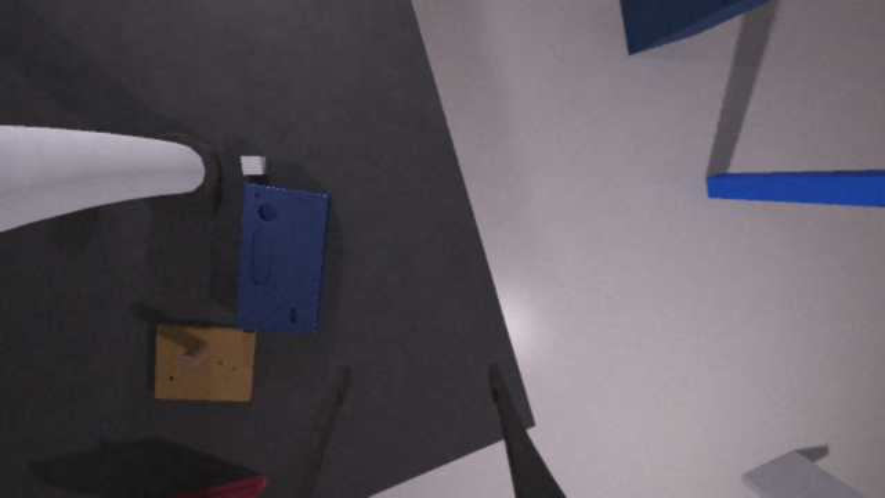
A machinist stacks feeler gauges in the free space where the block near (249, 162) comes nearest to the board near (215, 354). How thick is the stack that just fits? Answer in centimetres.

Approximately 23 cm

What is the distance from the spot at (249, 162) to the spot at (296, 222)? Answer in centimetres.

Approximately 10 cm

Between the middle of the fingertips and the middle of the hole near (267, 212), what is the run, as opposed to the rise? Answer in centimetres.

Approximately 17 cm

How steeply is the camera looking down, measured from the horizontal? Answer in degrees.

Approximately 75°

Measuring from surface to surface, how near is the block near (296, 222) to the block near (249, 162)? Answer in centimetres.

Approximately 1 cm

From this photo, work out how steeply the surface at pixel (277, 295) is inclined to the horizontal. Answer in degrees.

Approximately 0°

